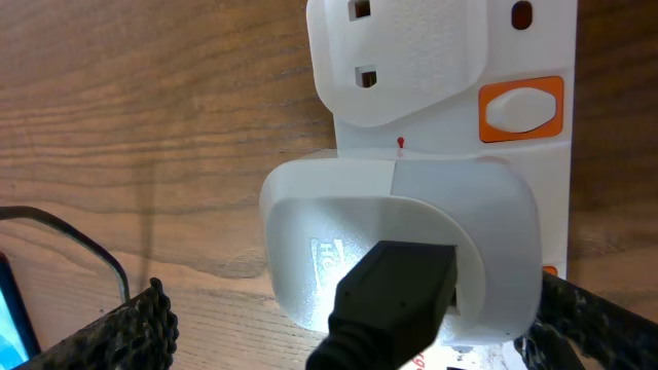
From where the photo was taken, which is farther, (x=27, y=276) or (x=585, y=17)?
(x=27, y=276)

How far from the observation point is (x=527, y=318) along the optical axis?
69mm

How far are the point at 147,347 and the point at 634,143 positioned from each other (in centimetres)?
14.8

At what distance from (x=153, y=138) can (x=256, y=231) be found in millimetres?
74

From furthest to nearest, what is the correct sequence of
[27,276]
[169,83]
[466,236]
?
[27,276]
[169,83]
[466,236]

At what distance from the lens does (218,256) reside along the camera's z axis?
0.177 meters

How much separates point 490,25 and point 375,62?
0.029 m

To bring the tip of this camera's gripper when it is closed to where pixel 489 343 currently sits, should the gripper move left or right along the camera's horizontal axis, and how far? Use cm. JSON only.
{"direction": "right", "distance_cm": 3.8}

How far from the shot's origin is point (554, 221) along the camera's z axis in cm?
9.4

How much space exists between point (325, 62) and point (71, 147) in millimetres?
188

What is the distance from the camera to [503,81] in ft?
0.279

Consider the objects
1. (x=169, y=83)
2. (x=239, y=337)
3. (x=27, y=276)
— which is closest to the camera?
(x=169, y=83)

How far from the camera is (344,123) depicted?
0.102m

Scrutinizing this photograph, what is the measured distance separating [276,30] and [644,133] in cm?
12.7

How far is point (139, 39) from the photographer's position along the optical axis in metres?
0.160

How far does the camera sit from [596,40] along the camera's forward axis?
95 mm

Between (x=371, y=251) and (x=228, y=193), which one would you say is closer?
(x=371, y=251)

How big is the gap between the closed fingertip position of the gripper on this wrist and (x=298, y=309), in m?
0.008

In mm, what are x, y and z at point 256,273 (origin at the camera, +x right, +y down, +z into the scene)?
(-35, 46, 170)

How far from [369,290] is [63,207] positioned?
0.250 m

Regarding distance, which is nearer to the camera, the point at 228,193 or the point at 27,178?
the point at 228,193

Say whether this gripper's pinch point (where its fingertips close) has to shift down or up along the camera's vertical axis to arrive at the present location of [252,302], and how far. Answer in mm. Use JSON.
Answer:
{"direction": "down", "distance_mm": 28}

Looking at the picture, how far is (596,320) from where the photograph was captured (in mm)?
65

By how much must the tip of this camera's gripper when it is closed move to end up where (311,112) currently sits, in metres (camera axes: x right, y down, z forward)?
(-0.006, -0.064, 0.041)

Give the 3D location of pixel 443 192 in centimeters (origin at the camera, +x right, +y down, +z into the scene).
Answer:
(2.4, 0.2, 6.9)

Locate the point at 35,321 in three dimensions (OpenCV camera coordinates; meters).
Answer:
(-0.248, 0.117, 0.282)

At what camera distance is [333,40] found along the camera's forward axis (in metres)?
0.095
